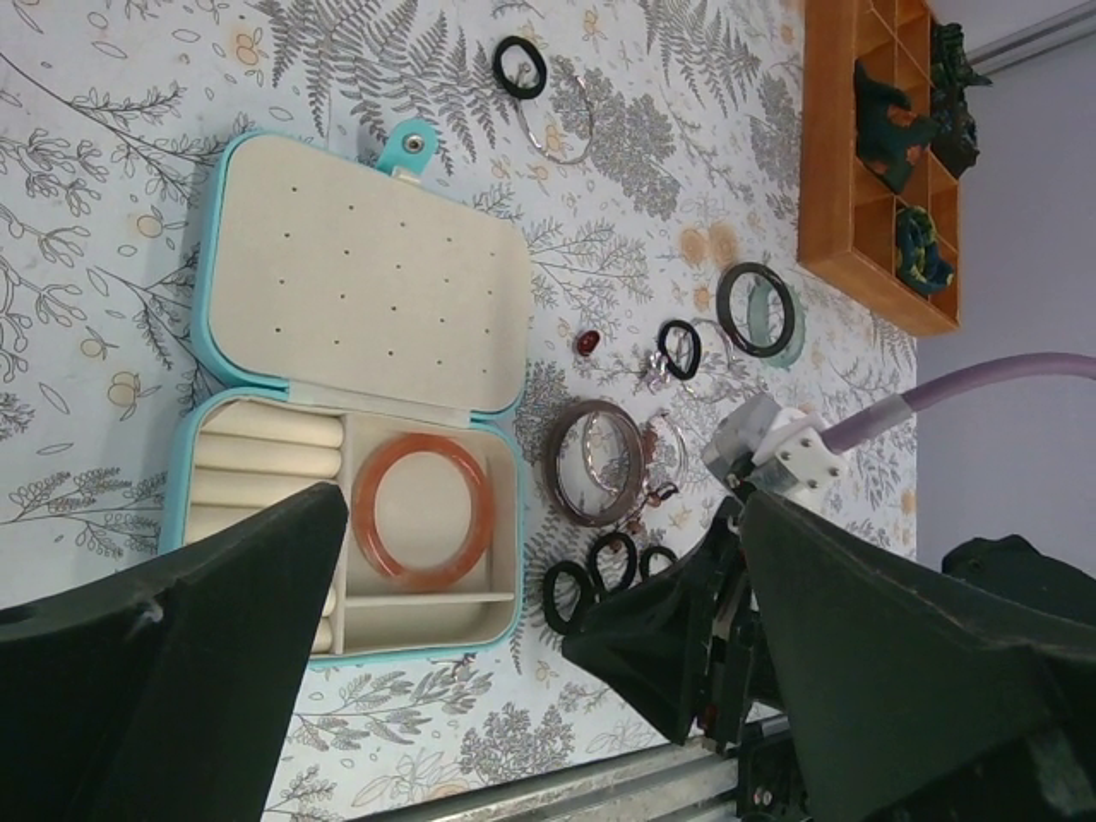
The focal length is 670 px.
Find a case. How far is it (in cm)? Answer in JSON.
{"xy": [363, 303], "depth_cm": 29.8}
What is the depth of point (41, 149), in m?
0.246
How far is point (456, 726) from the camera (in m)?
0.347
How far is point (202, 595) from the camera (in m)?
0.091
